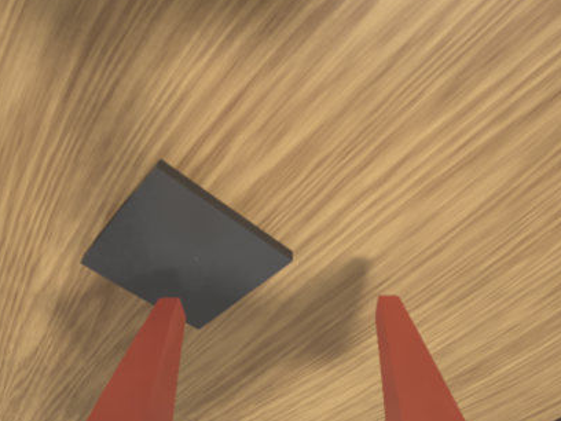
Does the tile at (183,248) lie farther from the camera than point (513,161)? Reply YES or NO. YES
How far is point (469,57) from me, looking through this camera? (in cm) It's 11.5 cm away.
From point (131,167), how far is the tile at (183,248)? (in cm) It's about 3.5 cm.
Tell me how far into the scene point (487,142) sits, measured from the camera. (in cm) Roughly 13.2 cm from the viewpoint.
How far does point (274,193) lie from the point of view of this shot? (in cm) About 14.8 cm.
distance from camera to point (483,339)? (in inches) It's 7.9 in away.
